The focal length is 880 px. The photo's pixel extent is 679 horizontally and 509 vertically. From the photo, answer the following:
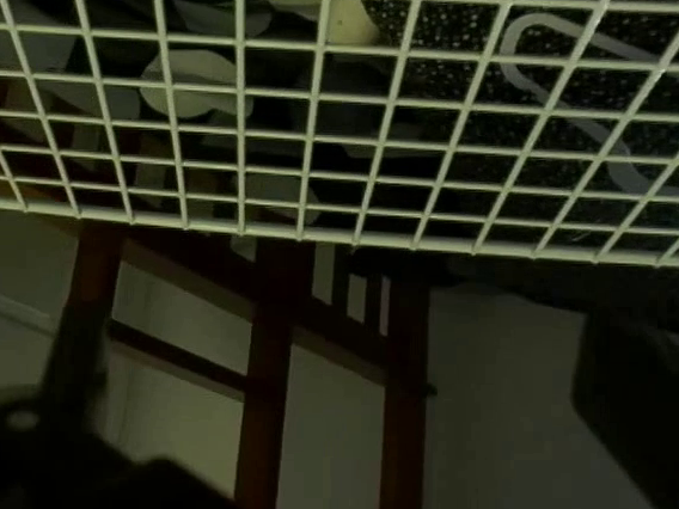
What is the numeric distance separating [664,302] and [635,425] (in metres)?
1.015

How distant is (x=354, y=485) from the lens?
4.631 ft

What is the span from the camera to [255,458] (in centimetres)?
121.4

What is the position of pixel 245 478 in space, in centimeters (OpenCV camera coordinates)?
(-13.0, 30.8, 120.5)

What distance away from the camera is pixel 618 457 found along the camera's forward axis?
0.158m

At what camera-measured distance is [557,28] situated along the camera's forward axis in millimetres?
641

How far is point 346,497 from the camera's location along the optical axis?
1397 millimetres

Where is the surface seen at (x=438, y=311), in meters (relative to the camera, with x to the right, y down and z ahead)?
(0.158, 0.094, 1.518)

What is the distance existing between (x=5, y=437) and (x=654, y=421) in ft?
0.322

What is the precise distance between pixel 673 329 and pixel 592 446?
243 millimetres

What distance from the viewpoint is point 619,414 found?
0.516 ft

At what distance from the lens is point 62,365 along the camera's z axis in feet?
0.422

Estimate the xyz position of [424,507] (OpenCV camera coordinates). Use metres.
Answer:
(0.126, 0.391, 1.408)

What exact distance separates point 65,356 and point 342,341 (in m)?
1.231

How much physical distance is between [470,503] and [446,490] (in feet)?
0.136

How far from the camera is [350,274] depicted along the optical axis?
1.411 meters

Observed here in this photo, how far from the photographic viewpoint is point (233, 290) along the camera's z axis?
1.185 m
